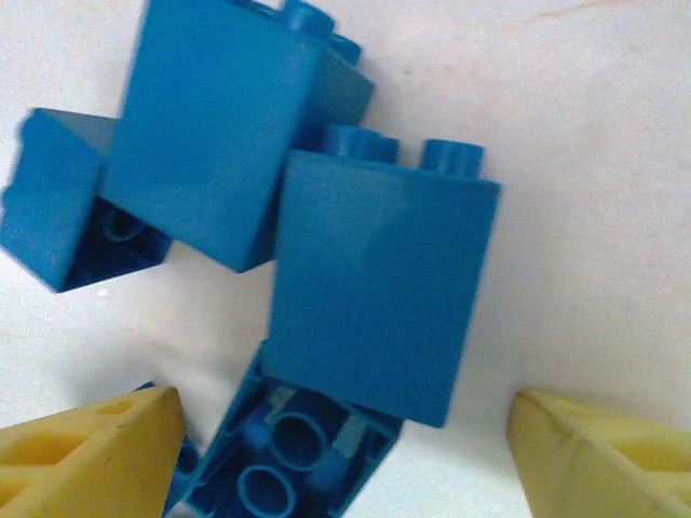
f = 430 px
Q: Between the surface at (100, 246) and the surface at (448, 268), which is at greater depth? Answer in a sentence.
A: Looking at the surface at (100, 246) and the surface at (448, 268), the one further back is the surface at (100, 246).
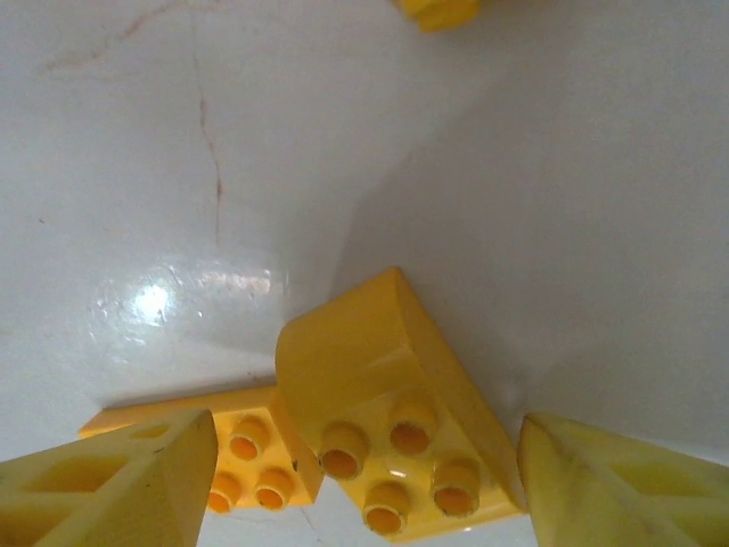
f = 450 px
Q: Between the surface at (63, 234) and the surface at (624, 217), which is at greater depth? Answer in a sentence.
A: Looking at the surface at (63, 234) and the surface at (624, 217), the one further back is the surface at (63, 234).
